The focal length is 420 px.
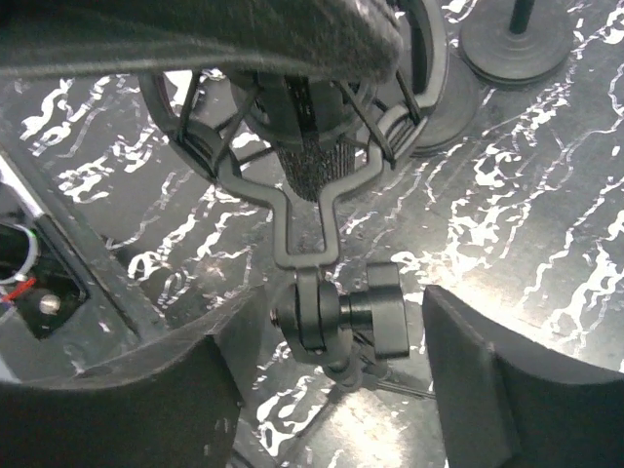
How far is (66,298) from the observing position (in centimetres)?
46.8

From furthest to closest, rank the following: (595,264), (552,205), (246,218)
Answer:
1. (246,218)
2. (552,205)
3. (595,264)

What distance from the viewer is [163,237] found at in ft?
1.512

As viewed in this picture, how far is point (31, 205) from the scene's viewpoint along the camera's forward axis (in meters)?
0.522

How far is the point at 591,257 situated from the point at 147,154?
465 millimetres

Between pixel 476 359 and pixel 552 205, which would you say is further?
pixel 552 205

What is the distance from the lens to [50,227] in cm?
50.5

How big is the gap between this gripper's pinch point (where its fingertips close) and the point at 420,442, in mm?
262

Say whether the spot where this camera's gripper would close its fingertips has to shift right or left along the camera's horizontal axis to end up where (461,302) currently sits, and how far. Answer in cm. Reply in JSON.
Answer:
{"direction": "right", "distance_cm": 3.2}

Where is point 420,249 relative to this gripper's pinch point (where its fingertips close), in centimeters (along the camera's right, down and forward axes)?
(9.0, -0.7, 23.6)

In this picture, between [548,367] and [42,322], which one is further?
[42,322]

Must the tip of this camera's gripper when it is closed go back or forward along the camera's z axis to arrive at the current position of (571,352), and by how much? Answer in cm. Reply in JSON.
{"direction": "forward", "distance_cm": 18.1}

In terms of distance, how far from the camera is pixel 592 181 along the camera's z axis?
0.359 m

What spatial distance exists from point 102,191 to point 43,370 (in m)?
0.198

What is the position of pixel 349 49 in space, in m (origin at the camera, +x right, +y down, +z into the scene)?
(0.006, -0.031, 0.071)

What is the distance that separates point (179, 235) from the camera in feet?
1.496

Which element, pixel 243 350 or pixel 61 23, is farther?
pixel 243 350

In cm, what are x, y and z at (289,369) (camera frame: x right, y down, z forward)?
(-2.0, 12.4, 39.0)

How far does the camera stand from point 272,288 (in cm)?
41.4

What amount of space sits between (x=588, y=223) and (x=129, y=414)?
398 millimetres

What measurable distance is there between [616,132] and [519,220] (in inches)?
4.86

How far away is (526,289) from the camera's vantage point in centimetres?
35.1

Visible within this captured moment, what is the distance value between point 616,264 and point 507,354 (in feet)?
1.119

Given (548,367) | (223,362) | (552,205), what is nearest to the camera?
(548,367)

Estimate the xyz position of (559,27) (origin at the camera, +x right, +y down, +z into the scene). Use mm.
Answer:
(238, -199, 386)

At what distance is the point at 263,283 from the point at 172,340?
0.323m

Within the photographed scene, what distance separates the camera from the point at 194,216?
457 mm
